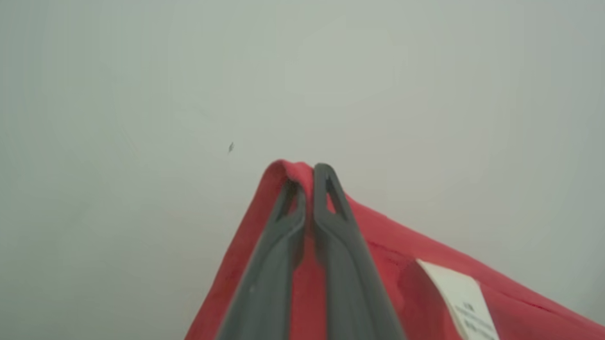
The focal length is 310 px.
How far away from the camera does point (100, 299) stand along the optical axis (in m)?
0.298

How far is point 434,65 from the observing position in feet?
1.163

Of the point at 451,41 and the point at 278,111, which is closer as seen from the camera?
the point at 278,111

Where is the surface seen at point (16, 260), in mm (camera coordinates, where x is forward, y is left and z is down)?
(262, 249, 79)

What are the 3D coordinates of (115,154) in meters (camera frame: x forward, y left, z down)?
(0.259, 0.157, -0.013)

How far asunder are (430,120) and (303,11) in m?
0.211

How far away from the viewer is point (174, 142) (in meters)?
0.270

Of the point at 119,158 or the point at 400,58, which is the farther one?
the point at 400,58

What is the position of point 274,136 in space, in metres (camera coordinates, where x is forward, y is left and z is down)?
(0.298, 0.027, -0.032)

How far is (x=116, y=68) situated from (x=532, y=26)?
0.450 meters

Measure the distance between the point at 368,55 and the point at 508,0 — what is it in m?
0.176

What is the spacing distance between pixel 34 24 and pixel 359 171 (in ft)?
1.064

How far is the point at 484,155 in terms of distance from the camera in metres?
0.419

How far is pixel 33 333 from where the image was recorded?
0.944 feet

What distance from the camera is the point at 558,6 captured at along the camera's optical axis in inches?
13.64

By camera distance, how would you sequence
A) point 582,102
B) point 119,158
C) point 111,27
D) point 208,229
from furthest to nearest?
point 582,102 → point 208,229 → point 119,158 → point 111,27

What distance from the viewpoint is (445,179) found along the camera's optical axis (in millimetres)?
417

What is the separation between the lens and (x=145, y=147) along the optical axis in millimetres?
265

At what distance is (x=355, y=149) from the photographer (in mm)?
364

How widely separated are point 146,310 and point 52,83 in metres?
0.230

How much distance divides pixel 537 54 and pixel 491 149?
0.425 ft

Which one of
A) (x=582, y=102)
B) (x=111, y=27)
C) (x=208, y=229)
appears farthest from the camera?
(x=582, y=102)

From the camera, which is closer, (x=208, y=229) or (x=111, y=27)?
(x=111, y=27)
